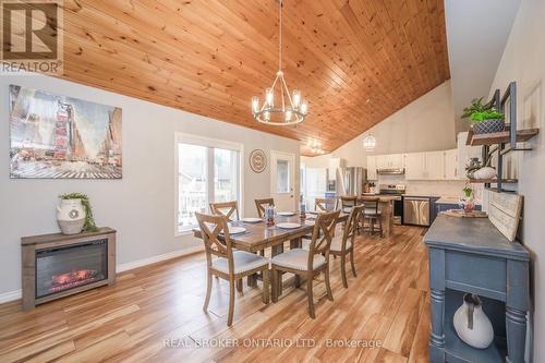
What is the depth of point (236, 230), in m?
2.342
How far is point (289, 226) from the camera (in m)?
2.544
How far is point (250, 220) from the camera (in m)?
2.943
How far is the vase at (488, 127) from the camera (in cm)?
150.2
